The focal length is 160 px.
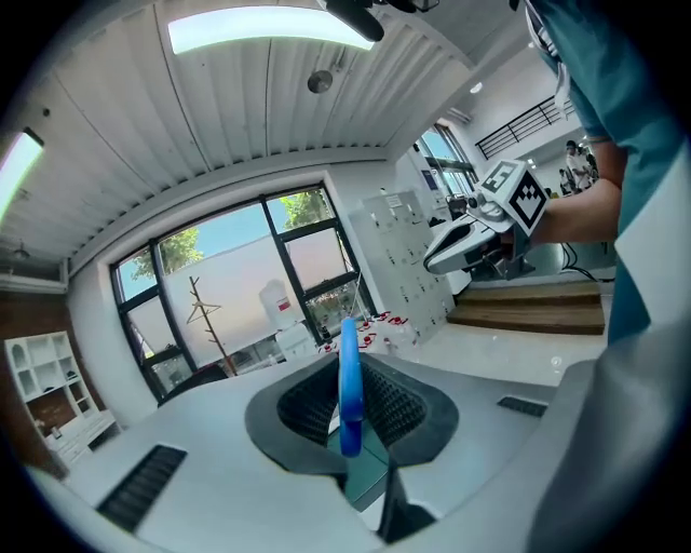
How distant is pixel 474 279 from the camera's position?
2374mm

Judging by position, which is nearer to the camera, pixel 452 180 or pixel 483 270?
pixel 483 270

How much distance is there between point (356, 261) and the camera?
8.567 feet

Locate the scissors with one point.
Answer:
(349,367)

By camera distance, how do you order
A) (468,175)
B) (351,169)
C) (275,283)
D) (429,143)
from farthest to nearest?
1. (468,175)
2. (429,143)
3. (351,169)
4. (275,283)

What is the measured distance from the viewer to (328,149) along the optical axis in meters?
2.281

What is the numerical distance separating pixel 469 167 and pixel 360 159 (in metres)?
6.062

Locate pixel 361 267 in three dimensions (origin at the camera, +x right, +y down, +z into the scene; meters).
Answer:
(0.235, -0.092, 2.576)

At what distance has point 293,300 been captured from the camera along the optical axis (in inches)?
87.77

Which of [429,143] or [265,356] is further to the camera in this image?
[429,143]

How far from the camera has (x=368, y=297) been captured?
8.634 feet

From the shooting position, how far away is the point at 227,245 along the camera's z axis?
203.2 centimetres

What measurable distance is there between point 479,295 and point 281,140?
11.723ft

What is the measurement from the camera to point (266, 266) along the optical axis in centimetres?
221.3

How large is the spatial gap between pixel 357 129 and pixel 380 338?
2.999 metres

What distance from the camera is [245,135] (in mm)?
1395

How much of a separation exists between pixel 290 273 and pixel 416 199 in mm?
2160

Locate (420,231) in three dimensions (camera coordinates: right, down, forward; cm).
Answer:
(105.1, -58.9, 215.3)
